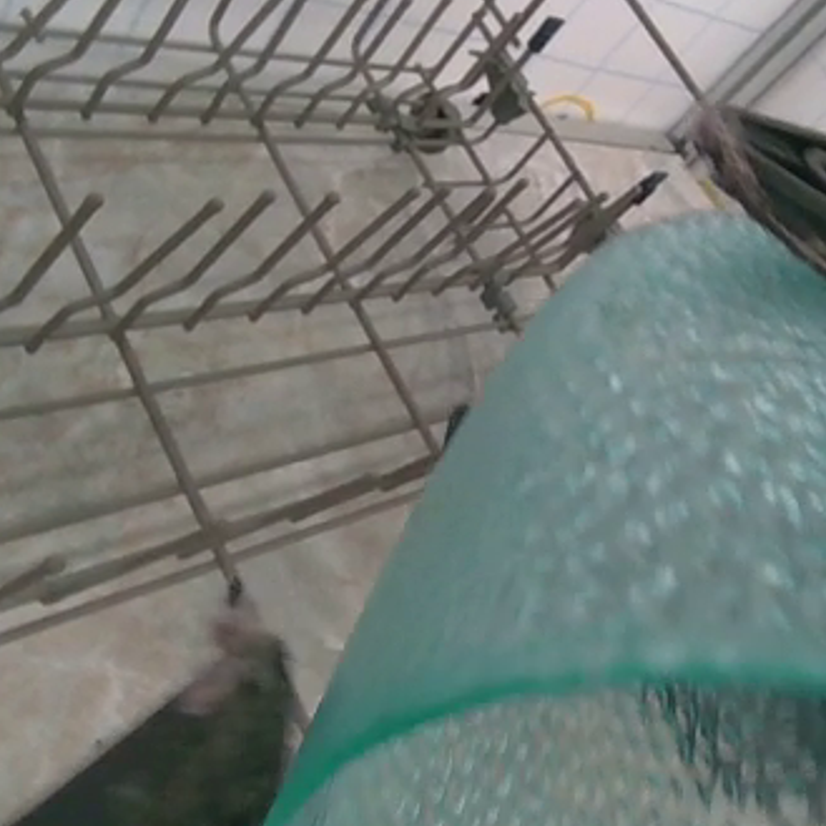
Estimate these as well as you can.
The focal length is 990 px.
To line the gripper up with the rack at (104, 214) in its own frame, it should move 7.8 in to the left and 2.8 in down.
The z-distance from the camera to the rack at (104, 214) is 16.5 in.
